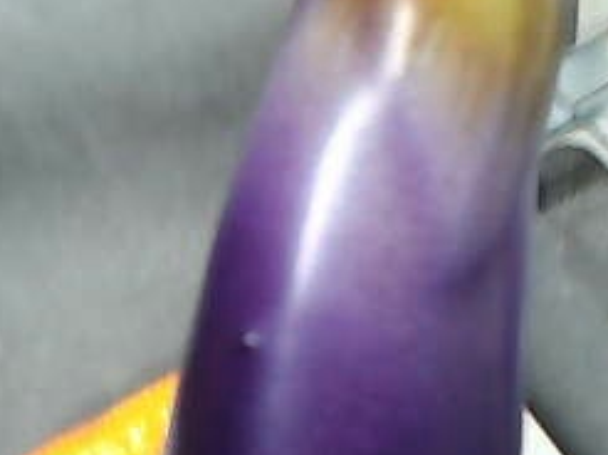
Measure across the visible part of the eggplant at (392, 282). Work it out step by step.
Actual size ≈ 2.7 cm
Edges: (208, 265), (521, 294)
Apparent size = √((521 - 208)² + (294 - 265)²) = 314 px
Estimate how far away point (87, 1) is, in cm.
58.9
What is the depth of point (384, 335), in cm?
8.6
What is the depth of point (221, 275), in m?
0.093
